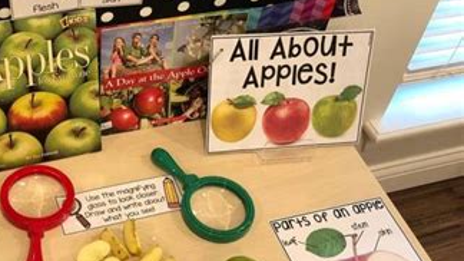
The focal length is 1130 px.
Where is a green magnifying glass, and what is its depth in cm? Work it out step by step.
Location: (209, 202)
Edges: (151, 152), (245, 233)
Span in pixels = √((245 - 151)² + (233 - 152)²) = 124 px
True span ≈ 18.8 cm
Distance from the camera = focal length · true span / span in pixels = 1130 · 18.8 / 124 = 171.3 cm
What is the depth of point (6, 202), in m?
1.68
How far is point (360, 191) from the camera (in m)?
1.75
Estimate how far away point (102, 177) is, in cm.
174.9
